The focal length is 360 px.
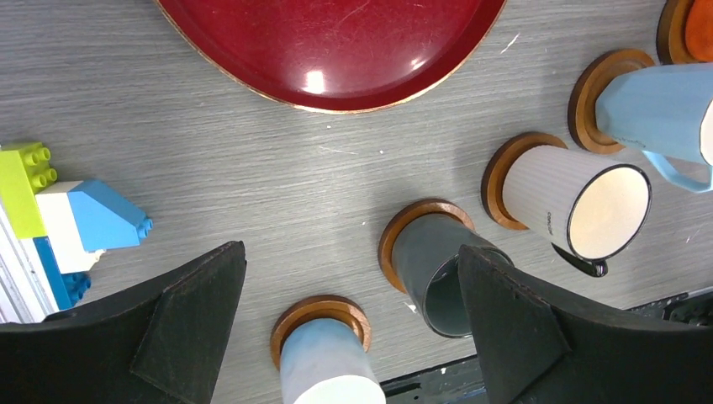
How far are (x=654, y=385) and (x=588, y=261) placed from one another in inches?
12.28

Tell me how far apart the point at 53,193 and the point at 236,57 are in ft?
0.54

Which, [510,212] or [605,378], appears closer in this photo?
[605,378]

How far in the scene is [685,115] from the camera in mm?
290

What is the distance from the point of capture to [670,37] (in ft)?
1.23

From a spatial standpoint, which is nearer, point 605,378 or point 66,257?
point 605,378

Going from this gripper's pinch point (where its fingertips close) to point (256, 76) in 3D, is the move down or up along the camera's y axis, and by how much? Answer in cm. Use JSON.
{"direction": "up", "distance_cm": 12.0}

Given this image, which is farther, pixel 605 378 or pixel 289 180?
pixel 289 180

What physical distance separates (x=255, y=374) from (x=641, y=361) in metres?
0.41

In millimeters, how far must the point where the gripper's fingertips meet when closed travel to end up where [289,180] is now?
195

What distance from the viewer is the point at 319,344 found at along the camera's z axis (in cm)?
33.1

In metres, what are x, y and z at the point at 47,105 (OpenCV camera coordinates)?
(-0.226, -0.072, 0.263)

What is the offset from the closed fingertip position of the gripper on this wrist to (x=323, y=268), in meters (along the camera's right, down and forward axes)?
(-0.031, 0.048, 0.222)

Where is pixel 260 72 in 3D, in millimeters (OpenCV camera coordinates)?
(-77, -105, 291)

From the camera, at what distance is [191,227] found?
1.055 ft

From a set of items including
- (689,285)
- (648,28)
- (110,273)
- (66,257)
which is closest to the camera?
(66,257)

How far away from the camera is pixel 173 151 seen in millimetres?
296

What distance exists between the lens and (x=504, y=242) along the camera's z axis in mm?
424

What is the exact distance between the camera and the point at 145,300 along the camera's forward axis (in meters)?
0.08

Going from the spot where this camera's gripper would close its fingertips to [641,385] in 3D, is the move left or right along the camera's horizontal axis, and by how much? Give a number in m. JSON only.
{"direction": "right", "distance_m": 0.047}

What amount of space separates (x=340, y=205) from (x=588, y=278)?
1.207 ft

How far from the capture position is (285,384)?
0.32 meters

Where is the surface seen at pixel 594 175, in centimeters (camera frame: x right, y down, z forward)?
(19.3, -2.3, 29.1)

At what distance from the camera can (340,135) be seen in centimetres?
33.0

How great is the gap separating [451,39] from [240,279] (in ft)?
0.92

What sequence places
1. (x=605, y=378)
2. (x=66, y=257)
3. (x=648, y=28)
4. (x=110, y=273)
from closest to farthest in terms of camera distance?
(x=605, y=378) → (x=66, y=257) → (x=110, y=273) → (x=648, y=28)
